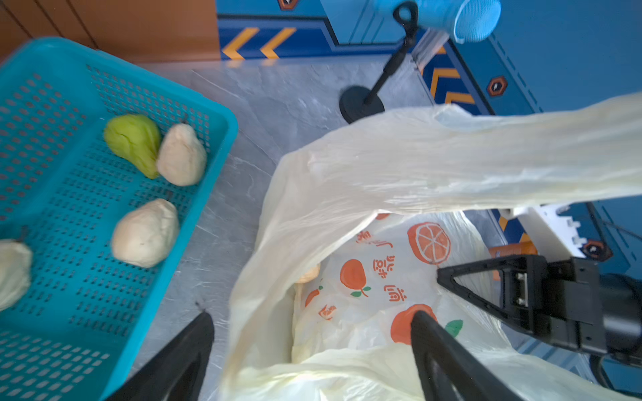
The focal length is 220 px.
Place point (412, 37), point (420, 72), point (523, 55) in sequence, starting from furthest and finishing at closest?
1. point (420, 72)
2. point (523, 55)
3. point (412, 37)

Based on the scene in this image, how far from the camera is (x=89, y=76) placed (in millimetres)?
305

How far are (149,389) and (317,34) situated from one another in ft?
2.03

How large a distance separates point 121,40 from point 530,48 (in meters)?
0.83

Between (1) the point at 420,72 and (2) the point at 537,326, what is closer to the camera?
(2) the point at 537,326

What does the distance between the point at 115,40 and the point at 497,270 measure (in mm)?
634

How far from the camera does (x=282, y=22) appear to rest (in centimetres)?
46.8

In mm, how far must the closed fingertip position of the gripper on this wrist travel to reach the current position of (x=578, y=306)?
217

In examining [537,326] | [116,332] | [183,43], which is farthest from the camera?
[183,43]

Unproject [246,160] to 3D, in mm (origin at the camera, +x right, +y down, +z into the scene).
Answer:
(-128, -65, 426)

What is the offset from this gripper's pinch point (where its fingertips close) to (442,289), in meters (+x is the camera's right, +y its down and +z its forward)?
(0.135, 0.041, 0.142)

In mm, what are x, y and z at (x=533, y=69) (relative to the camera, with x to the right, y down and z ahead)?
(499, -271, 510)

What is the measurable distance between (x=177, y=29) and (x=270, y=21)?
0.17m

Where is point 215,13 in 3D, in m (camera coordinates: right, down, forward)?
(-0.179, -0.310, 0.406)

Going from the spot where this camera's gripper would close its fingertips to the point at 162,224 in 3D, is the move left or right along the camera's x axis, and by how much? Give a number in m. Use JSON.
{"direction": "left", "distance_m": 0.205}

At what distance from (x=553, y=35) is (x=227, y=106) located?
0.69 m

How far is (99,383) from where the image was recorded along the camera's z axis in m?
0.24

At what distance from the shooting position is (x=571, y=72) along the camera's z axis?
0.46 metres

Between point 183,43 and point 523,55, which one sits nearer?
point 183,43

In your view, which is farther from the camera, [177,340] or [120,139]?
[120,139]

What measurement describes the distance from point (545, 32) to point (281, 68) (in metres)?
0.57

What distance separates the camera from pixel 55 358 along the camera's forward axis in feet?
0.82

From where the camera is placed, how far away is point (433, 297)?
233 millimetres

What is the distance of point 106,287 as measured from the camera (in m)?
0.31

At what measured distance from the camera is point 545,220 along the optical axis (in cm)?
21.2

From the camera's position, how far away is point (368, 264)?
0.843 ft

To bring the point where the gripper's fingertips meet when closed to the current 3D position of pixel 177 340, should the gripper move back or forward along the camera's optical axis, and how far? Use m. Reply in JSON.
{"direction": "back", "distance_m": 0.021}
